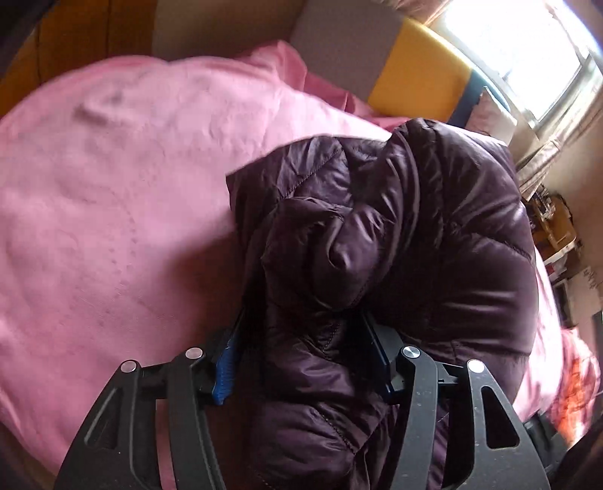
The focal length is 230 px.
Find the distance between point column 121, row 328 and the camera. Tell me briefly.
10.0 cm or so.
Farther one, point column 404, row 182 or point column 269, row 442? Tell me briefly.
Point column 404, row 182 lies farther out.
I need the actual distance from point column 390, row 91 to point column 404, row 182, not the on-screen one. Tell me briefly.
~94.0 cm
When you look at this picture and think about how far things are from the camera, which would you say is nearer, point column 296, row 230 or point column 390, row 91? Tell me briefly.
Looks like point column 296, row 230.
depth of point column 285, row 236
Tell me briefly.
It's about 9.3 cm away.
